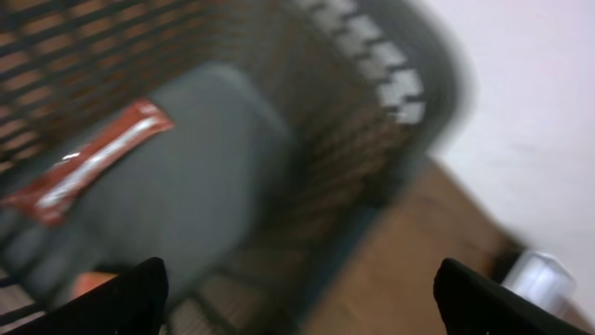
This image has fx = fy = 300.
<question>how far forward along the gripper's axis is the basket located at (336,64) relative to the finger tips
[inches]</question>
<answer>11.5</answer>
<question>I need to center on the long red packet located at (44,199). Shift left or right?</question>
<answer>left</answer>
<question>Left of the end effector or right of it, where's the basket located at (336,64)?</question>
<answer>right</answer>
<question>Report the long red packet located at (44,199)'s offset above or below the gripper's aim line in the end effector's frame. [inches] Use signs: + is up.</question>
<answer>-4.0</answer>
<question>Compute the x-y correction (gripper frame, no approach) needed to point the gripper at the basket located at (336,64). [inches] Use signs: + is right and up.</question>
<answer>(1.6, 1.0)</answer>
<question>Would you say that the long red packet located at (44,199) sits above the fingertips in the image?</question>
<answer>yes</answer>
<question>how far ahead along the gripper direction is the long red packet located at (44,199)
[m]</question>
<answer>0.204</answer>
